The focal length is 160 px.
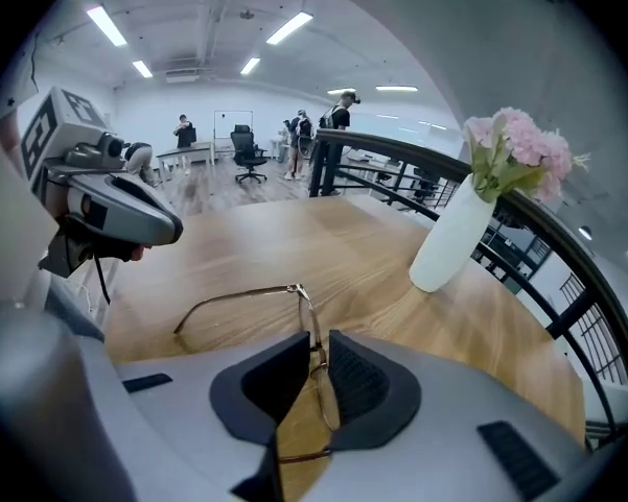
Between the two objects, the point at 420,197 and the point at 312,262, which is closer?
the point at 312,262

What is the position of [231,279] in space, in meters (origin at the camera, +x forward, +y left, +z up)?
(0.207, 0.117, -0.040)

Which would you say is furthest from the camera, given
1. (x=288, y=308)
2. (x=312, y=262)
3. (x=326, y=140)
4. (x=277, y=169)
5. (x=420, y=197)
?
(x=277, y=169)

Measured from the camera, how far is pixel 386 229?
407 mm

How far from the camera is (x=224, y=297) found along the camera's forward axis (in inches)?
7.13

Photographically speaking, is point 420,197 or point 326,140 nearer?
point 326,140

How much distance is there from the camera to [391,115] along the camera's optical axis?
11.298ft

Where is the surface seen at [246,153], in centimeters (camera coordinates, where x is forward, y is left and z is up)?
(270.4, 134.3, 192.2)

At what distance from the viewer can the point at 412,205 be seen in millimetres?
618

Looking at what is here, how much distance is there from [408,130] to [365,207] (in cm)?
496.0

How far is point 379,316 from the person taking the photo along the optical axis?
19.3 centimetres

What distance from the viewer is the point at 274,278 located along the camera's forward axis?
221 mm

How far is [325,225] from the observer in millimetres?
365

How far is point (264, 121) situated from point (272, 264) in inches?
229.48

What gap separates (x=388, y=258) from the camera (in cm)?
30.1

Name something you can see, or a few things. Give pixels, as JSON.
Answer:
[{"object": "glasses", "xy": [237, 296]}]

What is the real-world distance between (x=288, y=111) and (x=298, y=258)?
605.9cm

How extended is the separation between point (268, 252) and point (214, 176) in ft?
13.077
